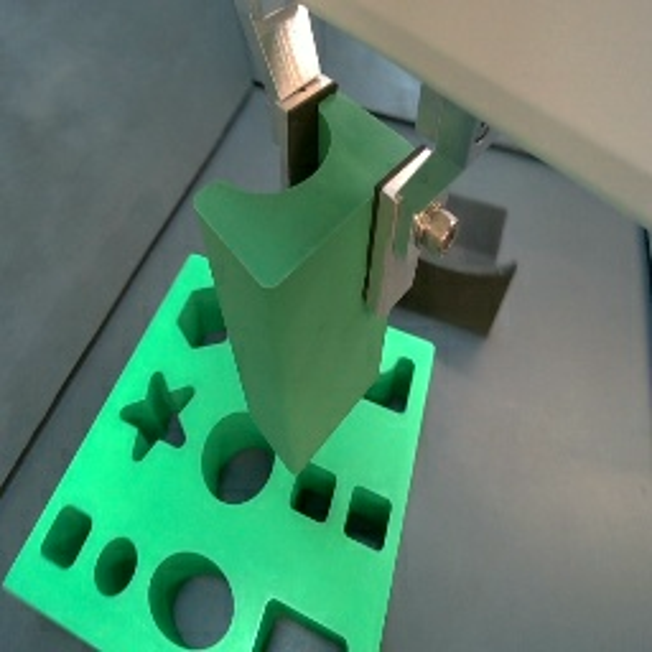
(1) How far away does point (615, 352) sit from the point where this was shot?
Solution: approx. 37 cm
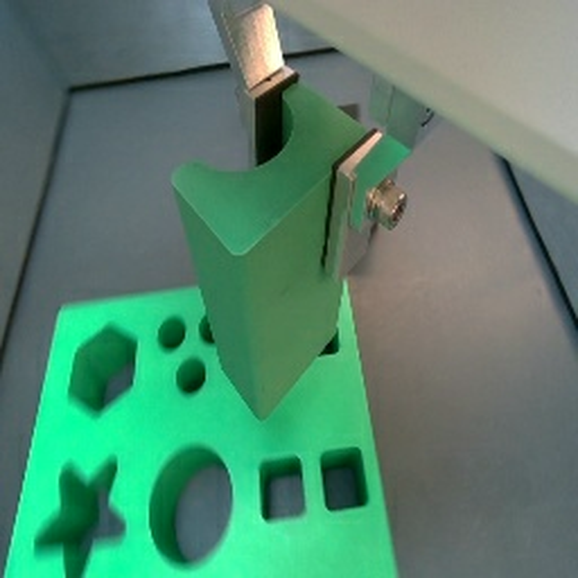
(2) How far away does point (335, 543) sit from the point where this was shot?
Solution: approx. 21 cm
